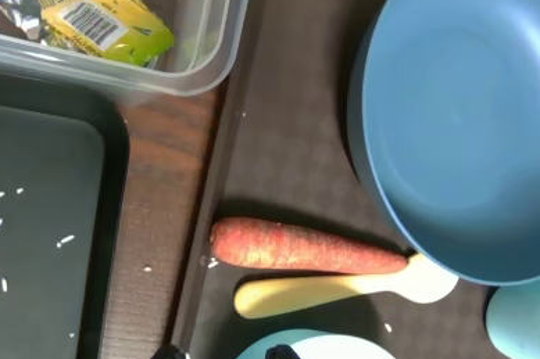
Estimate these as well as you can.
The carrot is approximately 22 mm in width.
